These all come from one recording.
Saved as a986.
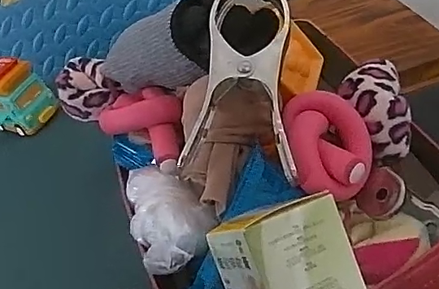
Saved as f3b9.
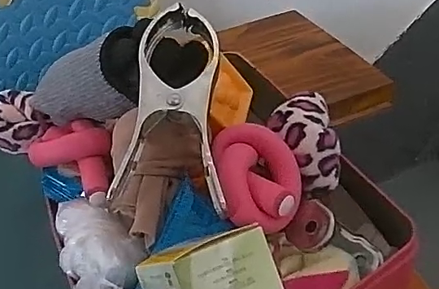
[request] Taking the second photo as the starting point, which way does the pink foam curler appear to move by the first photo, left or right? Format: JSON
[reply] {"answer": "right"}
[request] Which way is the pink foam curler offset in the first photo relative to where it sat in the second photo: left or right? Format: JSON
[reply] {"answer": "right"}
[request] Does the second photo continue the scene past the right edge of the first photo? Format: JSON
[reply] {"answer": "yes"}
